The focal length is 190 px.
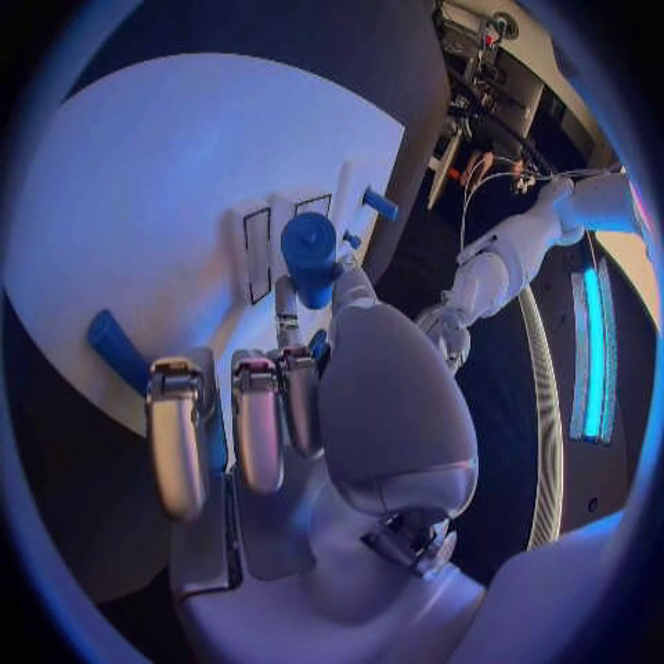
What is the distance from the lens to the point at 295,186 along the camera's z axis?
0.12 meters

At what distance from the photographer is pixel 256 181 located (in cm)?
9.3

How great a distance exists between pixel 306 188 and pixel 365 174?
104 millimetres

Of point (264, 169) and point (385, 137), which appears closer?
point (264, 169)

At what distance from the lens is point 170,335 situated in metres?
0.09

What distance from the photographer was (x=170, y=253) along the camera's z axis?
70mm

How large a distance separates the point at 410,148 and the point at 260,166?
334 millimetres

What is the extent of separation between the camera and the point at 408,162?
0.30 metres

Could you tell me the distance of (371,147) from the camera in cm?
16.8

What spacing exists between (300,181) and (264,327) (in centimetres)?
11.1

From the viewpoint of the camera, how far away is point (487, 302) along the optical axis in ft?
0.78

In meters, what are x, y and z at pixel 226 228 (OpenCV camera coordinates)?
(-0.059, -0.047, 0.093)

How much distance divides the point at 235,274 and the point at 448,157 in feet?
5.63

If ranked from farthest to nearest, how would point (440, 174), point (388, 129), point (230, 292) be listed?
point (440, 174) > point (388, 129) > point (230, 292)

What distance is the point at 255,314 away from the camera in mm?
155

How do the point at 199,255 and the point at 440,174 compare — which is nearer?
the point at 199,255

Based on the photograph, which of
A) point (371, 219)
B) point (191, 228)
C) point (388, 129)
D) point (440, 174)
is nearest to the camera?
point (191, 228)

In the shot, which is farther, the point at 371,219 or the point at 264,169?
the point at 371,219

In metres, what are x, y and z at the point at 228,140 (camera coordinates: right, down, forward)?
(-0.049, -0.075, 0.066)

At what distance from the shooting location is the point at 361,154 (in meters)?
0.16

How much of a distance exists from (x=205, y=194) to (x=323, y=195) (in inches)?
3.13

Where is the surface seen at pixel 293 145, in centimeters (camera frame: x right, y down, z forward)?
(-2.2, -9.6, 9.8)
